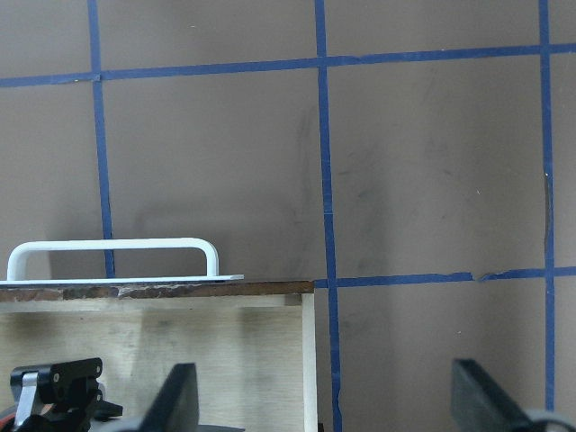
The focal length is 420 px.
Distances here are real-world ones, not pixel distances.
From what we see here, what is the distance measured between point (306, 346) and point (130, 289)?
5.60 inches

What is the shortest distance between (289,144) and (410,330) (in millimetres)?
246

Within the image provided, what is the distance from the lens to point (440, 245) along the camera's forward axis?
0.457m

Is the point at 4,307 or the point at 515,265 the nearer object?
the point at 4,307

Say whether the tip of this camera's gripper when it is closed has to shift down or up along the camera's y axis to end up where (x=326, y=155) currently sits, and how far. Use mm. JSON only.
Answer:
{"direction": "up", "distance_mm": 123}

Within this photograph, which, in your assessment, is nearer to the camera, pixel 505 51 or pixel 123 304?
pixel 123 304

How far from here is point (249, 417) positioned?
0.352 meters

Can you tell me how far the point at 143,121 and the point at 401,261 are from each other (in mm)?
321

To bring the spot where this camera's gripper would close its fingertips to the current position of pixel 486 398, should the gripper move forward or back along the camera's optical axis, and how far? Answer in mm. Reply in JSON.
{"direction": "back", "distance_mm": 41}

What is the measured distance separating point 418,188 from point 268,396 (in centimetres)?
26.1

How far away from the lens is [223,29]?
0.445 metres

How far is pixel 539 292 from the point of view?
1.507 feet

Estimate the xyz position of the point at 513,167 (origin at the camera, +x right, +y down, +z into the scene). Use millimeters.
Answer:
(239, -49, 451)

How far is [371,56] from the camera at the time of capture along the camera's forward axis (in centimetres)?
44.5

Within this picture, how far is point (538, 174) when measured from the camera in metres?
0.451

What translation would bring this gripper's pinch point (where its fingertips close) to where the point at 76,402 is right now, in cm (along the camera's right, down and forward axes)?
(-16.1, 7.1, 12.6)

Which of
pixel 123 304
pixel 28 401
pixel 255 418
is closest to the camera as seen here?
pixel 28 401

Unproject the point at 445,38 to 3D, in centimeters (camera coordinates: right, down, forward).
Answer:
(16.2, -18.7, 44.3)

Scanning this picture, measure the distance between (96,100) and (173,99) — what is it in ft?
0.274

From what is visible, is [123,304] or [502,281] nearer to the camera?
[123,304]

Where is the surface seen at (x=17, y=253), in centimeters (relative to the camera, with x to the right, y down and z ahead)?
(-22.1, 3.2, 33.2)

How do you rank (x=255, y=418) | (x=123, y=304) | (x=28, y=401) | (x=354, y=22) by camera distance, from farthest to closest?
1. (x=354, y=22)
2. (x=255, y=418)
3. (x=123, y=304)
4. (x=28, y=401)

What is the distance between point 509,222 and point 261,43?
0.333 metres

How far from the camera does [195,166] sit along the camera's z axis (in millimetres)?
454

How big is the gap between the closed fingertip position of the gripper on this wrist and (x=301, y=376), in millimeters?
211

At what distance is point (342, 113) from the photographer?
17.69 inches

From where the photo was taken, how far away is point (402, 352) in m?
0.465
